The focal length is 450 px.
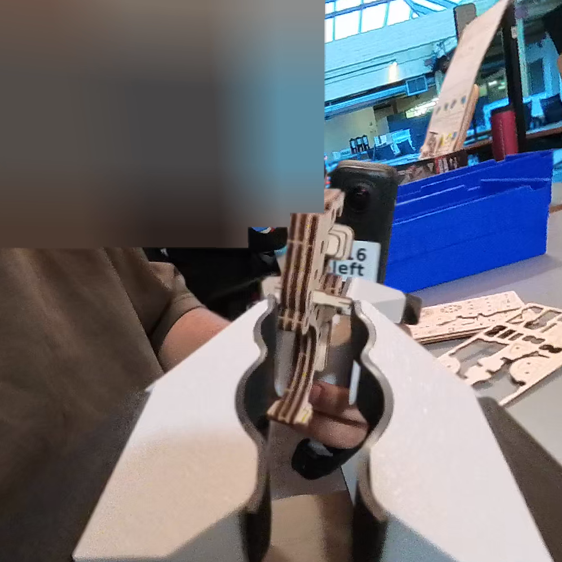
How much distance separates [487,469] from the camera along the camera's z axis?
0.231ft

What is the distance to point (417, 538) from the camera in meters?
0.060

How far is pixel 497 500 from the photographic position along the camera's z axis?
6.5cm

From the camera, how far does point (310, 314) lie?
153 millimetres

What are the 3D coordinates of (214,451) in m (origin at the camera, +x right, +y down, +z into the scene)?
(-0.011, 0.031, 0.078)

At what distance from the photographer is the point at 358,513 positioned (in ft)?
0.837

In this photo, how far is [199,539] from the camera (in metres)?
0.062

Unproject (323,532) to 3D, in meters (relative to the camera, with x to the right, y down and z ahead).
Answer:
(0.026, 0.154, 0.254)

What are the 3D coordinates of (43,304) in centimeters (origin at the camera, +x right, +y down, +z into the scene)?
(-13.5, 1.7, 27.4)

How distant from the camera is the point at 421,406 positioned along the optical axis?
3.38 inches

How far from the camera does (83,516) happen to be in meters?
0.067

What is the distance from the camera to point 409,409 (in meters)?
0.085
